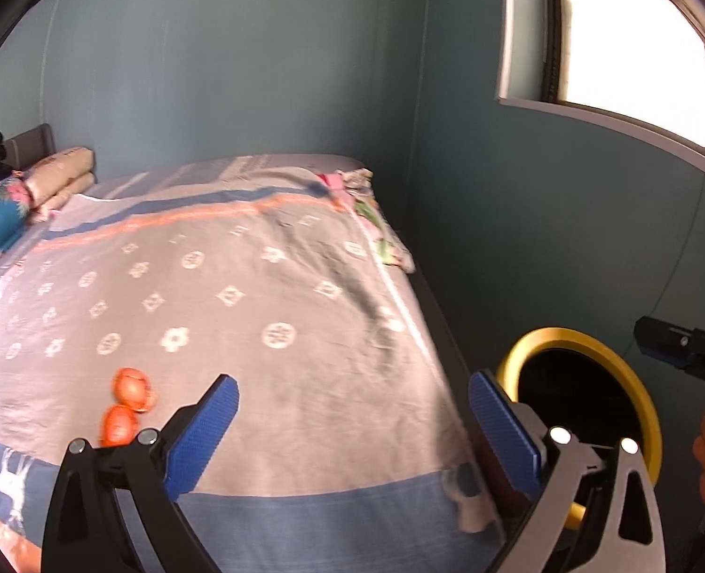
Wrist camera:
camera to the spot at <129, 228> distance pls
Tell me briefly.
Around 60.1 centimeters.
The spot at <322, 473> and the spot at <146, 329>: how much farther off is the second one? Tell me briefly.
The spot at <146, 329> is 13.6 centimeters farther back.
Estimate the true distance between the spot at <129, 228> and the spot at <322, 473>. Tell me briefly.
Roughly 76.3 centimeters.
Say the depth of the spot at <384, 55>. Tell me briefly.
The depth is 119.3 centimeters.
